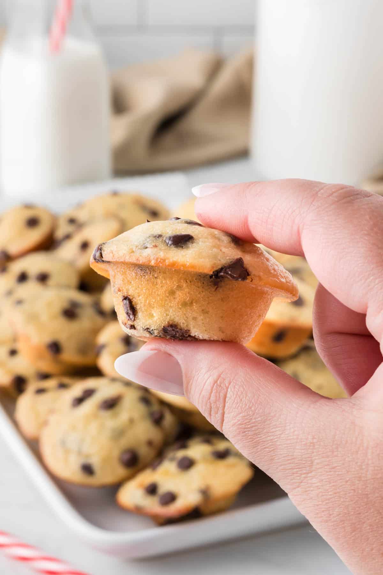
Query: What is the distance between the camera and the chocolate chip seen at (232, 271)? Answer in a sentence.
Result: The camera is 235 mm from the chocolate chip seen at (232, 271).
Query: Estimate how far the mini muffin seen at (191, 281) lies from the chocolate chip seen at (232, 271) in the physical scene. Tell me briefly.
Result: 12 mm or so.
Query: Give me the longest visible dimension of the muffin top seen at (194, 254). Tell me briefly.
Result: 46 mm or so.
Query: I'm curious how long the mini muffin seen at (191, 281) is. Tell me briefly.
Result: Probably 49 mm.
